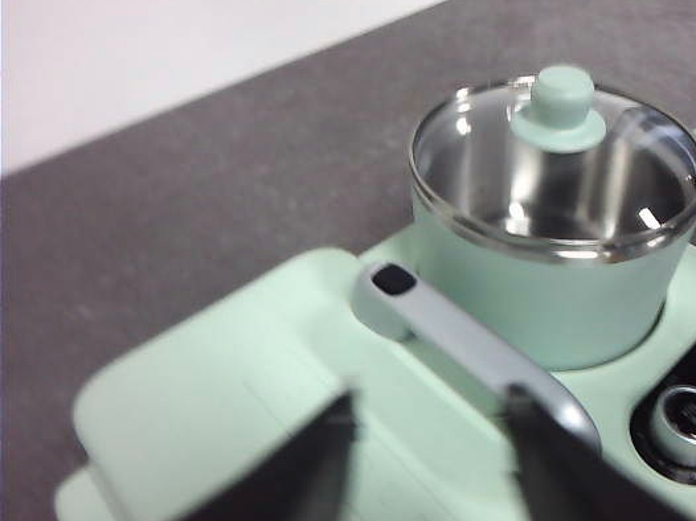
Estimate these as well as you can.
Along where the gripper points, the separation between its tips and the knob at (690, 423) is 13.1 cm.
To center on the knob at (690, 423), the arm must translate right.
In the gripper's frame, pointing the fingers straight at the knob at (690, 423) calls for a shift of 12.4 cm to the right and 10.5 cm down.
